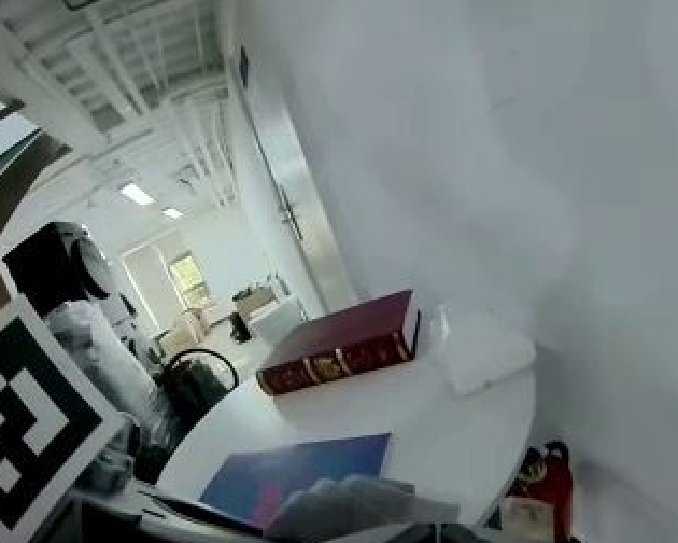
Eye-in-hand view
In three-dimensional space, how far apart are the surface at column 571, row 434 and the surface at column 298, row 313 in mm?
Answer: 3783
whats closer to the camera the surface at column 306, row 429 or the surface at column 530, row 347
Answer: surface at column 530, row 347
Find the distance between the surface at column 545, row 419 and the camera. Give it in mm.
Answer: 447
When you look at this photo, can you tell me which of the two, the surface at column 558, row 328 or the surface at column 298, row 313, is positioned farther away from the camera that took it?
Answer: surface at column 298, row 313
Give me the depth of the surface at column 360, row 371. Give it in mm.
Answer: 408
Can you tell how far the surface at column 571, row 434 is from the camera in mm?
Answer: 392
